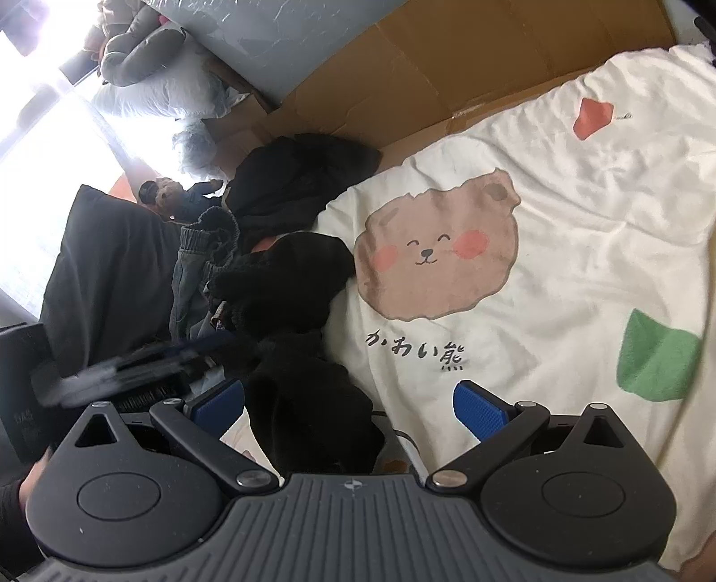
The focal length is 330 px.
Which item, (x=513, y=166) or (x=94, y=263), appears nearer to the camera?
(x=513, y=166)

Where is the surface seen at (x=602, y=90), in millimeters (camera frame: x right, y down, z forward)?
(293, -255, 250)

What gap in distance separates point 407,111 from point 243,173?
40.5cm

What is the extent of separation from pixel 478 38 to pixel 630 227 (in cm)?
39.2

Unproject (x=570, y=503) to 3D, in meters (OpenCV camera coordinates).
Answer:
(0.039, 0.036, 0.043)

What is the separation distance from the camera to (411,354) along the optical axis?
27.7cm

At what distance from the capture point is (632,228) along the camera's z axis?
176mm

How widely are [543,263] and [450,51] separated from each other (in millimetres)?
409

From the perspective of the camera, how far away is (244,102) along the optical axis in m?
0.64

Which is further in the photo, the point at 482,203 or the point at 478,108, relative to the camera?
the point at 478,108

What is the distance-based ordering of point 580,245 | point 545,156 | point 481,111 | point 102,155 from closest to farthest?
point 580,245, point 545,156, point 481,111, point 102,155

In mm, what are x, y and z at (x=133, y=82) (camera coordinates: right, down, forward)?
(-532, -533, 529)

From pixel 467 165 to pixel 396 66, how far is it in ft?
0.91

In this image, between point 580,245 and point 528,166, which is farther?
point 528,166

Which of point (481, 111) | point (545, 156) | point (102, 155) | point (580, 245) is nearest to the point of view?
point (580, 245)

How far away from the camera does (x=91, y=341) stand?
0.54m

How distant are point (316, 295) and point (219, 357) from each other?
0.629 ft

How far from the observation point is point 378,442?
0.24 metres

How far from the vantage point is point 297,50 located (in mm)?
521

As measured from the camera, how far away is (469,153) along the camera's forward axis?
37.0cm

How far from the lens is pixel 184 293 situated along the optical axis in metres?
0.56

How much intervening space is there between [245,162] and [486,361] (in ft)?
2.40

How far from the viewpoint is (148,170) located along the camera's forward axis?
0.76 m
